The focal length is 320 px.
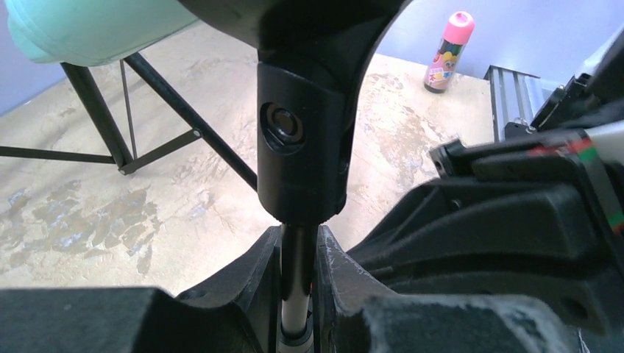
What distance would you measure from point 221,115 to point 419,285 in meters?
0.425

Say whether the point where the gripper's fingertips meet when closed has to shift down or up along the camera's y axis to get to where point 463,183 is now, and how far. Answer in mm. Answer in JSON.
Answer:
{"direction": "up", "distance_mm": 23}

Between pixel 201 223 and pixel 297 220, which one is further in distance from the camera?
pixel 201 223

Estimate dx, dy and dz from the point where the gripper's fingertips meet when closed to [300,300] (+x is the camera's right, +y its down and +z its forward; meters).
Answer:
(0.002, 0.017, -0.038)

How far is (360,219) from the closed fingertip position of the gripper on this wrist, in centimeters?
24.8

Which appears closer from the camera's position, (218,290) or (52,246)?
(218,290)

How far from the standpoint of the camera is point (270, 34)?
0.067 meters

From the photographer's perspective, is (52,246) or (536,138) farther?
(52,246)

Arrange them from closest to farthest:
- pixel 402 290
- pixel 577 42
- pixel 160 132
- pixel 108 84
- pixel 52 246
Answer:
1. pixel 402 290
2. pixel 52 246
3. pixel 160 132
4. pixel 108 84
5. pixel 577 42

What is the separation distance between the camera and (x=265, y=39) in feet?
0.226

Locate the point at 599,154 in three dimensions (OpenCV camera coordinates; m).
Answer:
(0.093, -0.008, 0.103)

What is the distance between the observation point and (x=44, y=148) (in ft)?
1.370

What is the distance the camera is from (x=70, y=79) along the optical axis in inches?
11.36

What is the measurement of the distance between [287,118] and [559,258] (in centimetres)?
10.5

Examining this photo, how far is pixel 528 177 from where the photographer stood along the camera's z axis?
11.7 cm

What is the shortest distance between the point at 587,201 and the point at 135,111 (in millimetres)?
541

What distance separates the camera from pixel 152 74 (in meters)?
0.262

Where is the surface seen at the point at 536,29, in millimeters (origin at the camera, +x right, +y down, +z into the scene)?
(411, -281, 584)

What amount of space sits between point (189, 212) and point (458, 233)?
0.320m

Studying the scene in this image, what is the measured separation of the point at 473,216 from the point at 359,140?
0.364 meters

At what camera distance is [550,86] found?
630mm

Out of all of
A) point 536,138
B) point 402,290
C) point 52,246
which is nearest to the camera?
point 536,138

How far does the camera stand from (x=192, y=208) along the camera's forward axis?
0.376 metres

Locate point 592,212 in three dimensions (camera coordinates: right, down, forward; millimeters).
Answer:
(87, 10, 98)

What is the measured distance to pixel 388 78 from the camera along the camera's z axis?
1.989ft

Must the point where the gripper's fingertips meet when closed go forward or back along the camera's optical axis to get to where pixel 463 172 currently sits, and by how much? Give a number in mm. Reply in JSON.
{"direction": "forward", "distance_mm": 27}

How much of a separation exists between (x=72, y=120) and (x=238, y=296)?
52.7 centimetres
